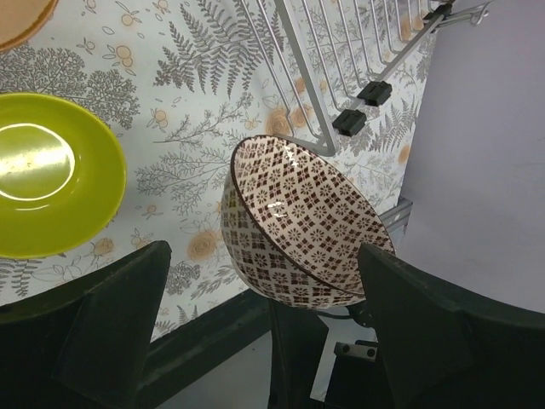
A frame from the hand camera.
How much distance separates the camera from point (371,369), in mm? about 233 millimeters
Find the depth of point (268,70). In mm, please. about 367 millimeters
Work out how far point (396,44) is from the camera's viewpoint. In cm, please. about 50.5 centimeters
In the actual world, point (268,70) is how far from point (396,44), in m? about 0.259 meters
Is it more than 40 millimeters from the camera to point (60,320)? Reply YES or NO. YES
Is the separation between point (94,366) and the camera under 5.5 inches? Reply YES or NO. YES
